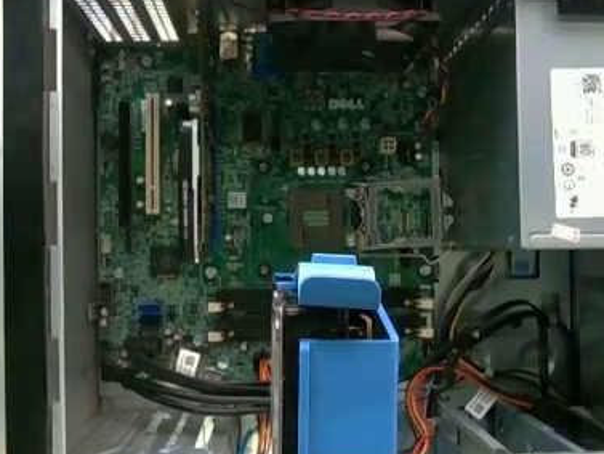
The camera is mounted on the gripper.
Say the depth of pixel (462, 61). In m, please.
0.423m.

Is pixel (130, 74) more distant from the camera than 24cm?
Yep.

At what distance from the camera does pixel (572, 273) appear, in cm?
48.1cm.

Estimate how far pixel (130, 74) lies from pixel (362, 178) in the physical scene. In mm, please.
186mm.

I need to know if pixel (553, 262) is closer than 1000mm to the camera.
Yep.

